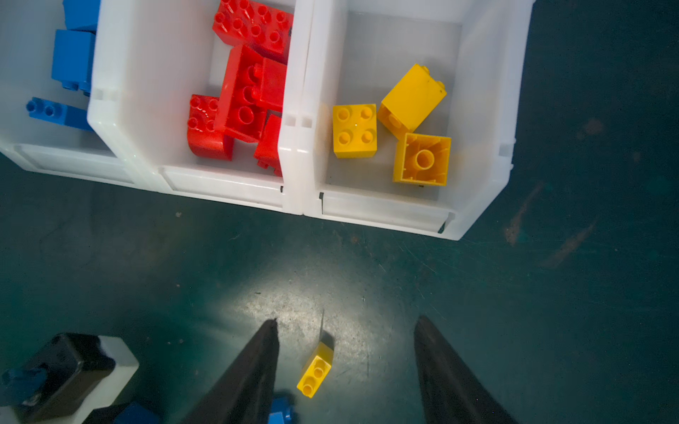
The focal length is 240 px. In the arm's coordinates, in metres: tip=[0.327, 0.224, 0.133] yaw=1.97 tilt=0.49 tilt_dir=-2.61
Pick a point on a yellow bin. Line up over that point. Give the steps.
Yellow bin: at (382, 216)
Spot straight below the gripper: (346, 261)
Gap right in the picture ≈ 0.027 m
Gap up in the picture ≈ 0.039 m
Picture right, in the arm's axes = (cos(yaw), sin(yaw)) = (cos(1.97), sin(1.97)) = (-0.389, 0.921)
Picture up, in the arm's axes = (-sin(yaw), cos(yaw)) = (-0.921, -0.389)
Move = gap right × picture right + gap up × picture up = 0.027 × (-0.389, 0.921) + 0.039 × (-0.921, -0.389) = (-0.046, 0.010) m
Target = tip + move = (0.327, 0.224) + (-0.046, 0.010) = (0.281, 0.234) m
Distance to move = √((-0.046)² + 0.010²) = 0.047 m
Lined up already (within 0.02 m)? 0.047 ≥ 0.02, so no
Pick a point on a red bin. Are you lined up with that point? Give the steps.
Red bin: at (220, 187)
Spot straight below the gripper: (346, 261)
Gap right in the picture ≈ -0.094 m
Gap up in the picture ≈ 0.060 m
Picture right, in the arm's axes = (cos(yaw), sin(yaw)) = (cos(1.97), sin(1.97)) = (-0.389, 0.921)
Picture up, in the arm's axes = (-sin(yaw), cos(yaw)) = (-0.921, -0.389)
Move = gap right × picture right + gap up × picture up = -0.094 × (-0.389, 0.921) + 0.060 × (-0.921, -0.389) = (-0.019, -0.110) m
Target = tip + move = (0.327, 0.224) + (-0.019, -0.110) = (0.308, 0.114) m
Distance to move = √((-0.019)² + (-0.110)²) = 0.112 m
Lined up (within 0.02 m)? 0.112 ≥ 0.02, so no
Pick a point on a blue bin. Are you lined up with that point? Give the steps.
Blue bin: at (73, 162)
Spot straight below the gripper: (346, 261)
Gap right in the picture ≈ -0.215 m
Gap up in the picture ≈ 0.080 m
Picture right, in the arm's axes = (cos(yaw), sin(yaw)) = (cos(1.97), sin(1.97)) = (-0.389, 0.921)
Picture up, in the arm's axes = (-sin(yaw), cos(yaw)) = (-0.921, -0.389)
Move = gap right × picture right + gap up × picture up = -0.215 × (-0.389, 0.921) + 0.080 × (-0.921, -0.389) = (0.010, -0.229) m
Target = tip + move = (0.327, 0.224) + (0.010, -0.229) = (0.337, -0.005) m
Distance to move = √(0.010² + (-0.229)²) = 0.229 m
Lined up (within 0.02 m)? 0.229 ≥ 0.02, so no
